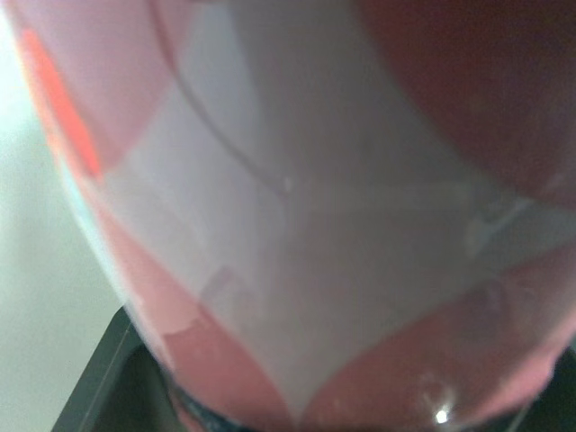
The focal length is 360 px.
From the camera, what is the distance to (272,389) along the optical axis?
0.295 ft

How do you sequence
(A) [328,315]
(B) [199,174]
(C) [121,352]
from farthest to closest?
(B) [199,174]
(A) [328,315]
(C) [121,352]

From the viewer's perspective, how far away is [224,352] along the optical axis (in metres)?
0.096

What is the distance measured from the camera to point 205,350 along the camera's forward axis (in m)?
0.096

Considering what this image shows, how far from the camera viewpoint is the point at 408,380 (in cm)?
9.0

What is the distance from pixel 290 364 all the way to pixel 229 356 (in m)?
0.016

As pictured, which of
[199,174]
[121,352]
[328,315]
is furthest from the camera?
[199,174]

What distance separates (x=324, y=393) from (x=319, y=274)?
36mm

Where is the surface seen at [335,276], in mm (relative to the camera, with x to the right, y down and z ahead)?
(15, 20, 114)

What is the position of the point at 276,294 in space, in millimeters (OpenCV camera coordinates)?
(-4, 24, 108)

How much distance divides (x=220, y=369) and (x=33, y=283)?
0.087 metres

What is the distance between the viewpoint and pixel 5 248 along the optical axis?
136 millimetres

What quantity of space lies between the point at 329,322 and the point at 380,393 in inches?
0.90

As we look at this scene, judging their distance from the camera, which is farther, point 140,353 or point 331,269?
point 331,269

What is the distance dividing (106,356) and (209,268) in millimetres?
51

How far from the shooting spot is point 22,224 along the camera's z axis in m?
0.137

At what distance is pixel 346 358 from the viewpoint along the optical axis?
0.310 ft

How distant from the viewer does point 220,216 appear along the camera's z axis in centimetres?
12.6

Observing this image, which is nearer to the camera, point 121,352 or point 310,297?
point 121,352

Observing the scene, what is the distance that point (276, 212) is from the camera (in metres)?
0.127

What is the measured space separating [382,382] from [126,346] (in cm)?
6.2

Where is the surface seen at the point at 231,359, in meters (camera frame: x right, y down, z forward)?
(-0.015, 0.039, 0.095)
